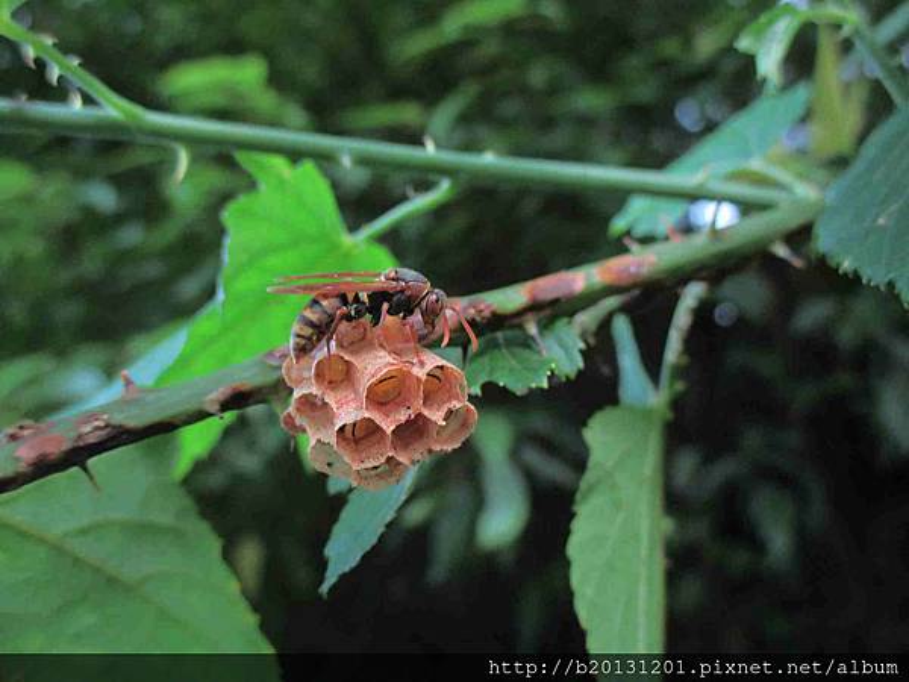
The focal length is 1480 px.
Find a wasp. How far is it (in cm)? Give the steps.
Position in the image: (367, 305)
Opposite edges: (271, 293), (456, 306)
Size in the image = sqrt((456 - 271)^2 + (306 - 293)^2) = 185 px
Physical size ≈ 1.7 cm
Distance from the camera = focal length * physical size / size in the image = 1480 * 1.7 / 185 = 13.6 cm
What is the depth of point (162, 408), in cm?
13.6
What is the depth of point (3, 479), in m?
0.131
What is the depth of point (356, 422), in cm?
13.5
